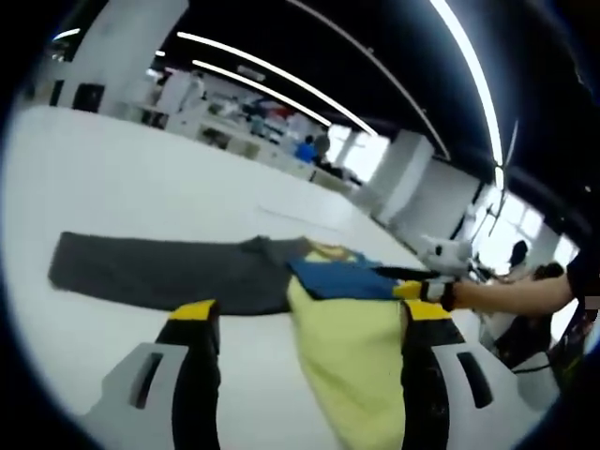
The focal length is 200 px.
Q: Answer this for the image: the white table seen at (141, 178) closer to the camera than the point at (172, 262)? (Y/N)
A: N
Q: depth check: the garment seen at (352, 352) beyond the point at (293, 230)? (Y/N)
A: N
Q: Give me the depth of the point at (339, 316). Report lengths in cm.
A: Close to 26.3 cm.
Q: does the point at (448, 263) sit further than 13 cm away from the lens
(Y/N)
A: Y
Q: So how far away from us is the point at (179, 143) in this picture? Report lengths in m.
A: 0.652 m, roughly.
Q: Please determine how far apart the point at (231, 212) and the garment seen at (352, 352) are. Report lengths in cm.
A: 33.9 cm or so.
